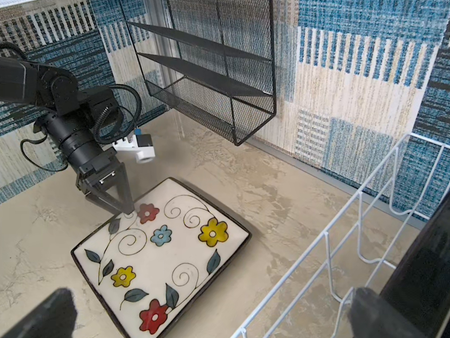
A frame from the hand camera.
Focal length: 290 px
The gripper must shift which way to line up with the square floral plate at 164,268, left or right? left
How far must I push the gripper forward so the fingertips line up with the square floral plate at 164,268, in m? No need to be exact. ~0.24 m
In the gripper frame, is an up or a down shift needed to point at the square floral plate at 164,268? down
